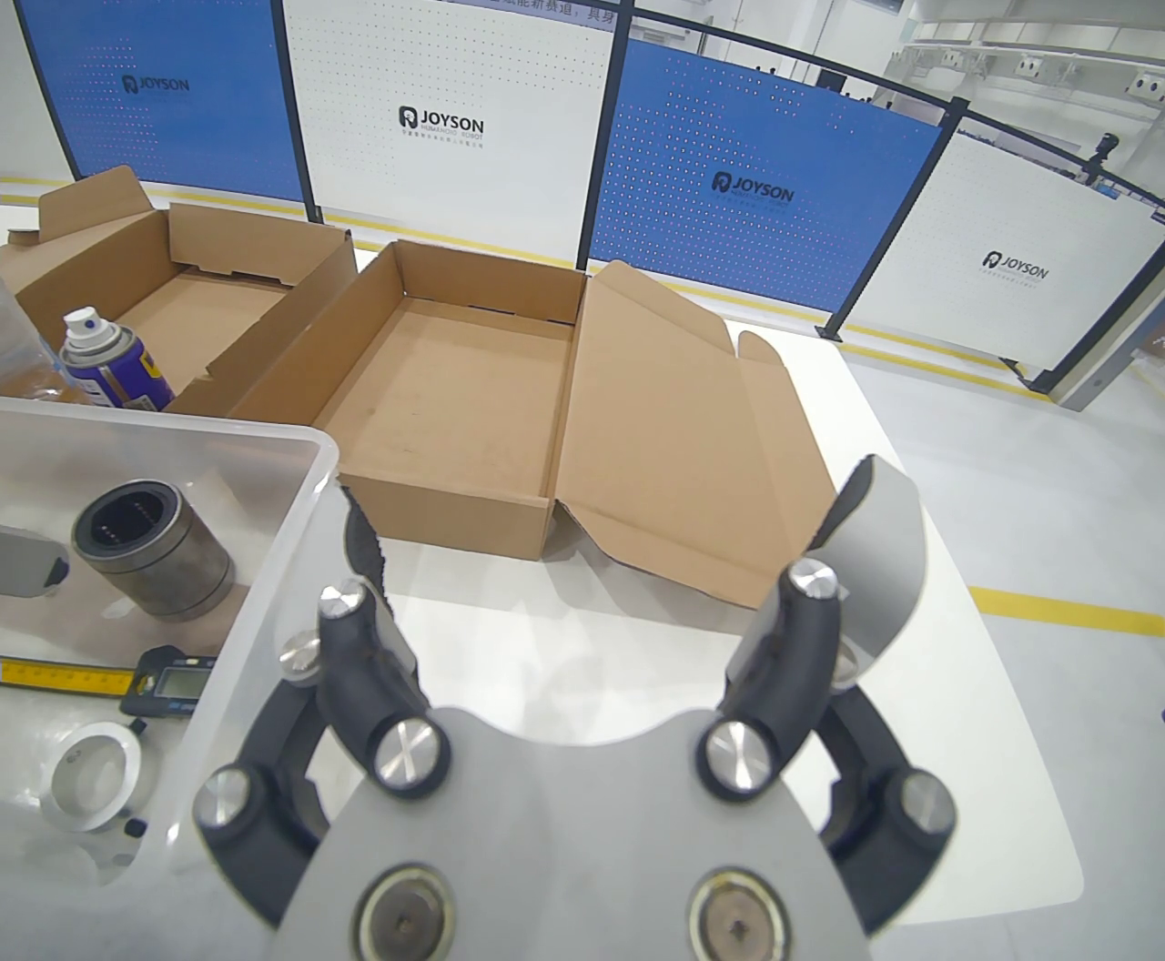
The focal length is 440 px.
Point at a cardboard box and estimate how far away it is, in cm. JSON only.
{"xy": [479, 391], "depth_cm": 41.5}
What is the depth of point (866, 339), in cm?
240.0
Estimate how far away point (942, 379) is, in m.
2.257
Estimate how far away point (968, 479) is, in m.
1.707
